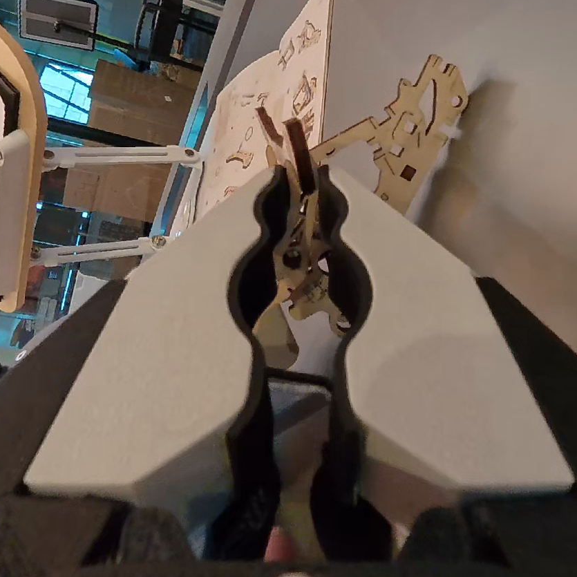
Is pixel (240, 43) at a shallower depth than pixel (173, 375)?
No.
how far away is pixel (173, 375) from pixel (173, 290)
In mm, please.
18
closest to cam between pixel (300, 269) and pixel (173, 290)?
pixel (173, 290)
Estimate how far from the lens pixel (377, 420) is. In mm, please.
73
